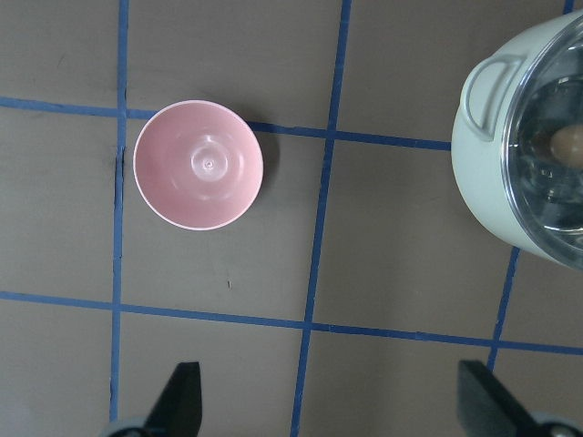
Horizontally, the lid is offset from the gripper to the right.
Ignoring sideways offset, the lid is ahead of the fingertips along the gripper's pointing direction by eleven inches.
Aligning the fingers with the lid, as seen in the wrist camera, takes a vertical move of five inches up.
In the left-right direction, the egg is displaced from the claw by ten inches to the right.
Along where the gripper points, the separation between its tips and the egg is eleven inches.
